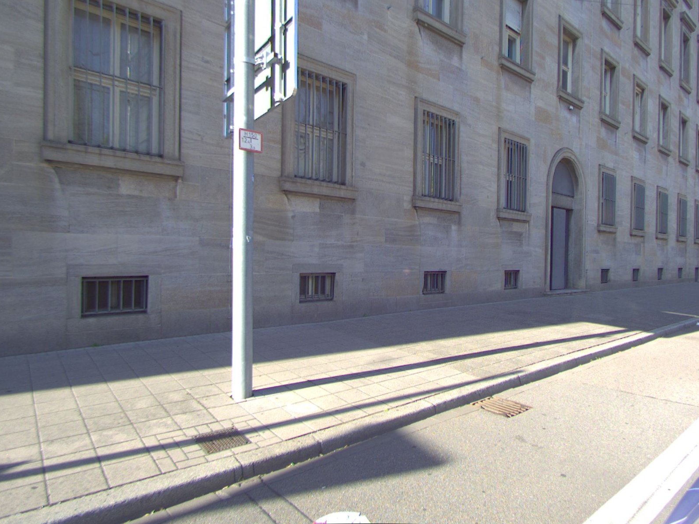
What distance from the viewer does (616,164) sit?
54.8 ft

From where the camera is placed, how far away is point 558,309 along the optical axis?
10.4 metres

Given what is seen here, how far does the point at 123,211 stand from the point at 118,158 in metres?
0.68

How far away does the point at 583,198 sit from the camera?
49.3 feet

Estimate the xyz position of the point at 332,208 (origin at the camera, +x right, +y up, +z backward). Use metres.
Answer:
(-0.31, 1.00, -8.37)

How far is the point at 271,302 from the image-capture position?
7.65 m

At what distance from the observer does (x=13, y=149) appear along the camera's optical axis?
545cm

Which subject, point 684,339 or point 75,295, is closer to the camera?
point 75,295

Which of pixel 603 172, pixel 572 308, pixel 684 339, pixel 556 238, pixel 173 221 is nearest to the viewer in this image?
pixel 173 221

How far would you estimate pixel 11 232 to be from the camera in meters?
5.49

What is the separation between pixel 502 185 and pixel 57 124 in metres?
10.0

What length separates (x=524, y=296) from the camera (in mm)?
12599

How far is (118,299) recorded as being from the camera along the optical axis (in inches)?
251

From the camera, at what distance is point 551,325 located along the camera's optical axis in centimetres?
847

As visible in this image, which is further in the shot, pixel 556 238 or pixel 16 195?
pixel 556 238

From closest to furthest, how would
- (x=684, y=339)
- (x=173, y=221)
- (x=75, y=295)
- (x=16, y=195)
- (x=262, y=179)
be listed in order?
(x=16, y=195) → (x=75, y=295) → (x=173, y=221) → (x=262, y=179) → (x=684, y=339)

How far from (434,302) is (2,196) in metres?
8.01

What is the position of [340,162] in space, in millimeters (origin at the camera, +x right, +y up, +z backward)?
(-156, 1859, -8401)

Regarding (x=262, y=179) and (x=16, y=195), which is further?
(x=262, y=179)

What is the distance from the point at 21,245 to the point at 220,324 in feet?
8.95

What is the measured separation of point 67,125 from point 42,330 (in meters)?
2.57

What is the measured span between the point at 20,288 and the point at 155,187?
6.71 ft

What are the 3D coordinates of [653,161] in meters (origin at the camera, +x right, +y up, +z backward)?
(13.91, 4.40, -19.17)
